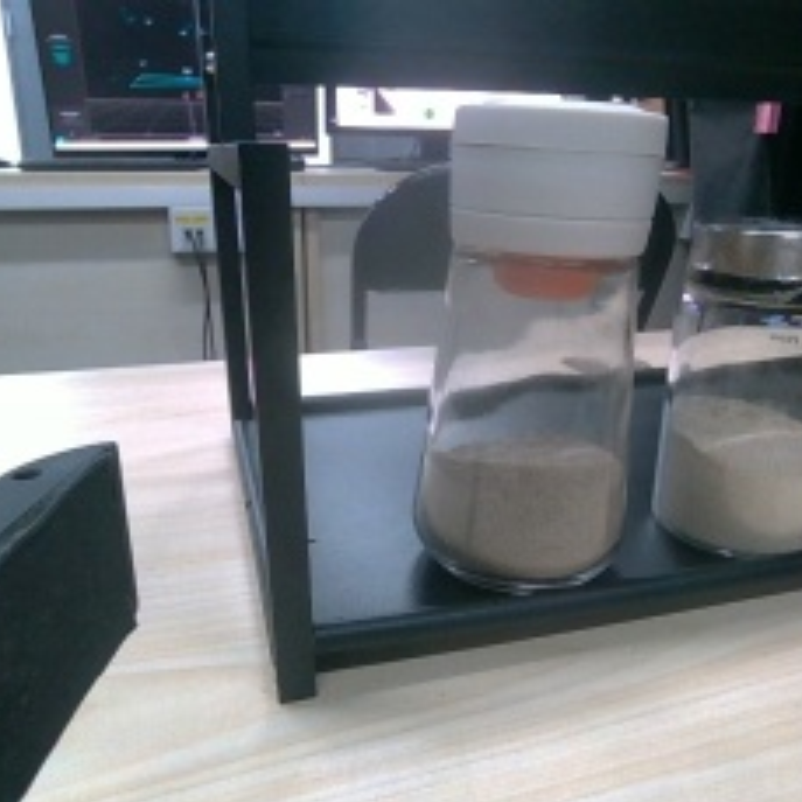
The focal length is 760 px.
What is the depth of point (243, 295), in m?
0.389
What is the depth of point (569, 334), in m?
0.234
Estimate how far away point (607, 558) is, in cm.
26.8
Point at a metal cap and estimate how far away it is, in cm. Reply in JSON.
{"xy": [786, 253], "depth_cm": 24.6}
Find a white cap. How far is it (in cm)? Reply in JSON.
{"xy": [555, 183], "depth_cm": 20.8}
